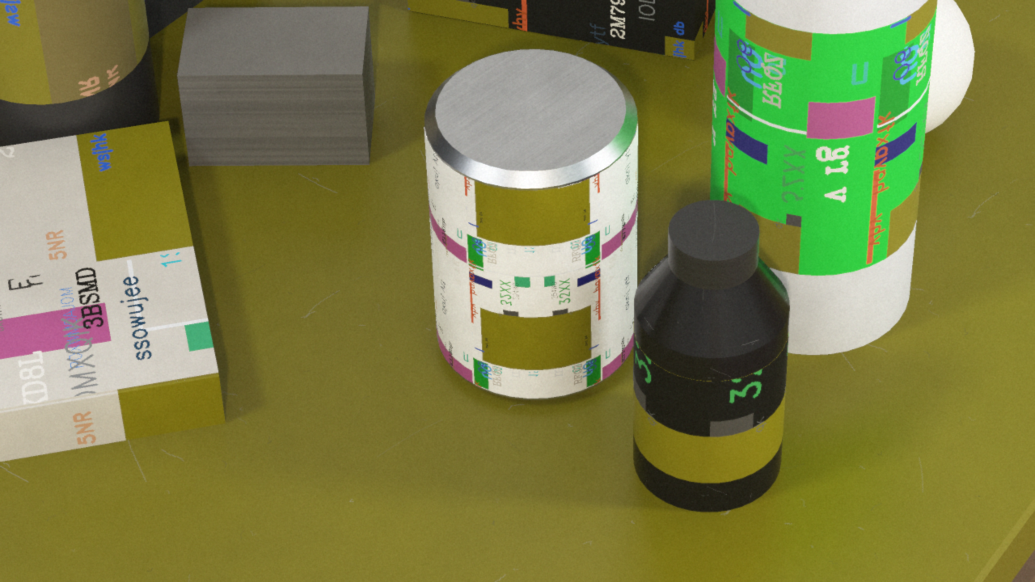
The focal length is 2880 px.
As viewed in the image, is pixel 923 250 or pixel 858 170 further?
pixel 923 250

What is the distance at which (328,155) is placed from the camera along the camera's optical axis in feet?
3.75

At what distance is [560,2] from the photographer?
3.897 ft

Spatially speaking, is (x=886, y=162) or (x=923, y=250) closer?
(x=886, y=162)

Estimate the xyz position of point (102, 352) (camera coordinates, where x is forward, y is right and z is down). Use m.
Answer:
(1.036, -0.149, 0.022)

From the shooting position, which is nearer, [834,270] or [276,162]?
[834,270]

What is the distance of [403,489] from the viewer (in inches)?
40.06

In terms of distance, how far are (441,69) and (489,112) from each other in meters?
0.20

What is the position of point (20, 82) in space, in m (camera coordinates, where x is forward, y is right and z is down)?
(1.108, -0.191, -0.080)

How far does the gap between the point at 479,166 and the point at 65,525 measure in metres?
0.19

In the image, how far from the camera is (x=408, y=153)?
1.15 m

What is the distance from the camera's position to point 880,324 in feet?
3.49

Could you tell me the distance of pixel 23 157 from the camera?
1.11 m

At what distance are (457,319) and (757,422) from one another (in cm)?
12.0

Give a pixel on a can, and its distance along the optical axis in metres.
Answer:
(533, 222), 0.983 metres

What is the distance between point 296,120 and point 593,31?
14.0 cm

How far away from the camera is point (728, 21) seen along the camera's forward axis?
0.98 m

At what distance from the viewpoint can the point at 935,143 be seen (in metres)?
1.15
